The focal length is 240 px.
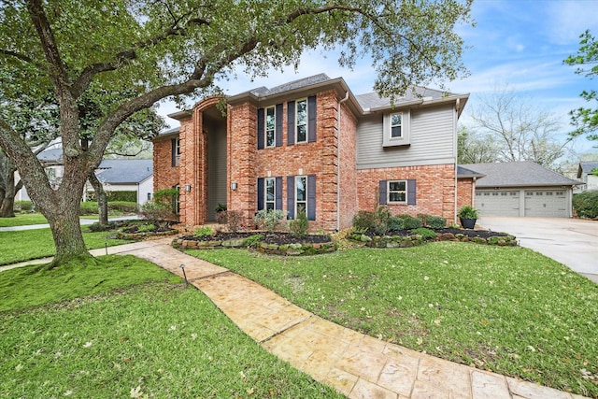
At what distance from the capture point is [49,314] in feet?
10.2

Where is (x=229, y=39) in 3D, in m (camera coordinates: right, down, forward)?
(-1.56, -3.59, 5.38)

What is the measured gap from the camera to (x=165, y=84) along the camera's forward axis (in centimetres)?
730

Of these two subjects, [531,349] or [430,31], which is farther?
[430,31]

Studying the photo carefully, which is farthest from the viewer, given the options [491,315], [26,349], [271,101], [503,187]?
[503,187]

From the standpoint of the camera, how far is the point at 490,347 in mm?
2646

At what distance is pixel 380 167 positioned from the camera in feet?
37.3

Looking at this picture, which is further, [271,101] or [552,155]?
[552,155]

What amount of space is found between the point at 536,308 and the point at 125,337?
5358mm

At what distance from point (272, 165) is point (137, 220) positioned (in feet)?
25.5

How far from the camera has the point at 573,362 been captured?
239 centimetres

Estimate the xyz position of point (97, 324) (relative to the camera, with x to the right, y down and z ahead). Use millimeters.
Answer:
(-2455, 1527, 2920)

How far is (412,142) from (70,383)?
11826 millimetres

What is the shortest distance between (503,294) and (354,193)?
7.92m

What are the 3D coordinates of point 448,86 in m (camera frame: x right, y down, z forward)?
(4.40, -3.34, 7.07)

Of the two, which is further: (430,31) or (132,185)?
(132,185)

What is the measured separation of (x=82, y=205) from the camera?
20.9m

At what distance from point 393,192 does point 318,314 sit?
9.03 meters

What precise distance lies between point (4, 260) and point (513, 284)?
433 inches

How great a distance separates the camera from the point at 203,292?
4.02 metres

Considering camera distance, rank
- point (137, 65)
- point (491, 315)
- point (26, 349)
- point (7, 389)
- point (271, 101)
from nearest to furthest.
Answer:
point (7, 389), point (26, 349), point (491, 315), point (137, 65), point (271, 101)

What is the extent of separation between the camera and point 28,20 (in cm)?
457

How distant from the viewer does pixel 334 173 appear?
28.8ft
